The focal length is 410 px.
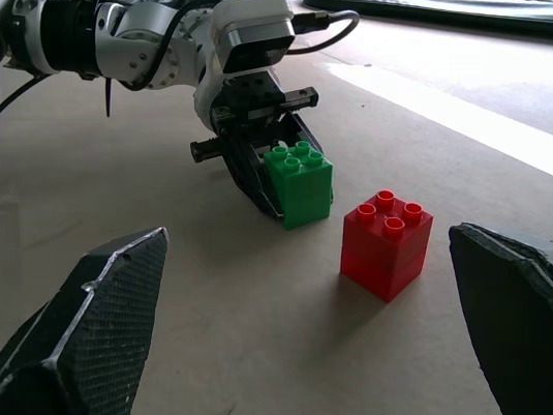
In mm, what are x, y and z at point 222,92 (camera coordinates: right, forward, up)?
(-36, 271, 77)

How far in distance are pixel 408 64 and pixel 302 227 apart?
0.33m

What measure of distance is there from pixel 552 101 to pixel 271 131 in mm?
287

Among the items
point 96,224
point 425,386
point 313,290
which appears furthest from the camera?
point 96,224

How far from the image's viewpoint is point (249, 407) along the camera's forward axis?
162mm

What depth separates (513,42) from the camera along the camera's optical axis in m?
0.56

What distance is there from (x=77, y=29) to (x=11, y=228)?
157 mm

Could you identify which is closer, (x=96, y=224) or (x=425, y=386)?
(x=425, y=386)

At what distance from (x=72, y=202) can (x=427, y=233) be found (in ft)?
0.75

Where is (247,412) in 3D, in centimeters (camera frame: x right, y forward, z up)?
(-1.1, 16.0, -7.9)

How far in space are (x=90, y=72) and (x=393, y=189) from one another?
25.9cm

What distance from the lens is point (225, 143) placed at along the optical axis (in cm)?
27.4

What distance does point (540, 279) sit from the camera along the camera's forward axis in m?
0.07

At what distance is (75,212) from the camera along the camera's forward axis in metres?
0.27

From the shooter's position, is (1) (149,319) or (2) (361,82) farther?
(2) (361,82)

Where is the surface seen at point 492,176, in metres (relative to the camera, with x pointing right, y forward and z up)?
(0.152, 0.285, 0.022)

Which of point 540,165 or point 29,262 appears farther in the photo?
point 540,165

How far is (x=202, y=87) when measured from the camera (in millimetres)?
279

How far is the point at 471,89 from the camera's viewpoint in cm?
41.5

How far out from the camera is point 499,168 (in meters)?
0.29

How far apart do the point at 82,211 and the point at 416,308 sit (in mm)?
215

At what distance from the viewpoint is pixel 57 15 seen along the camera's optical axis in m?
0.30

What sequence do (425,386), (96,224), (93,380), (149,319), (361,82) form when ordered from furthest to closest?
(361,82)
(96,224)
(425,386)
(149,319)
(93,380)
